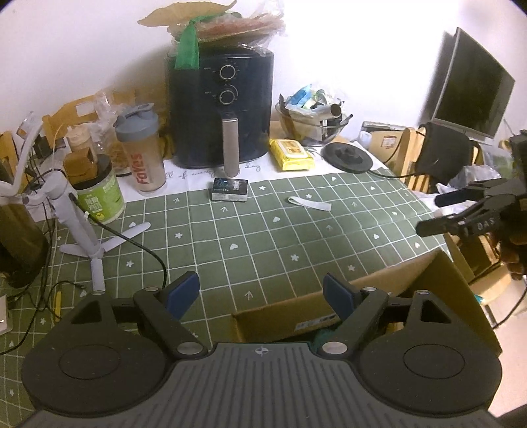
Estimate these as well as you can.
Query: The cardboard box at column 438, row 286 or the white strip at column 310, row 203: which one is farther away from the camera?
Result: It would be the white strip.
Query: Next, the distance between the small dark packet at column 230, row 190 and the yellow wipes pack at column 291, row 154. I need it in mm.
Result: I get 196 mm.
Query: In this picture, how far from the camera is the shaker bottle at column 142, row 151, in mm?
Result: 422 mm, roughly.
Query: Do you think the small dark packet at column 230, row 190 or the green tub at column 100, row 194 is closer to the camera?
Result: The green tub is nearer the lens.
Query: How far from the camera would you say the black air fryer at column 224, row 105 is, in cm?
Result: Maybe 46.6 cm.
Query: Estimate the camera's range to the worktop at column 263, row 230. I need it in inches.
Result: 18.3 in or so.
